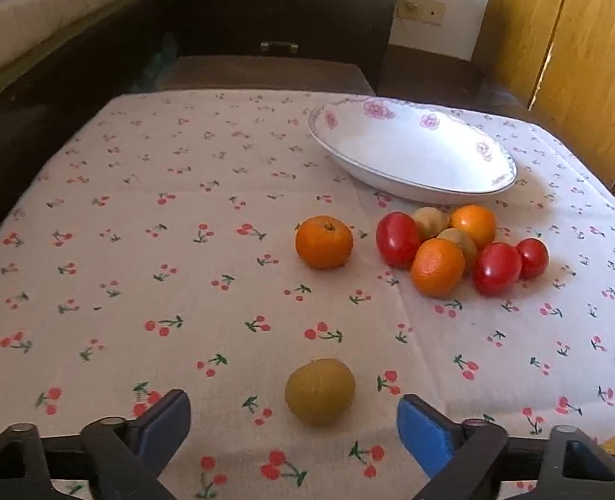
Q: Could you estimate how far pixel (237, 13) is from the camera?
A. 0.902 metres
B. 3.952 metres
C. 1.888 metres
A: A. 0.902 metres
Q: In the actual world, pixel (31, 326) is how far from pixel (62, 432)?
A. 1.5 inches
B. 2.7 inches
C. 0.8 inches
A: B. 2.7 inches
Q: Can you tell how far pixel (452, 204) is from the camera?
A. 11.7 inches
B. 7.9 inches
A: A. 11.7 inches
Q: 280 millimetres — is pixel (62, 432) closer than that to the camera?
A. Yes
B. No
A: A. Yes
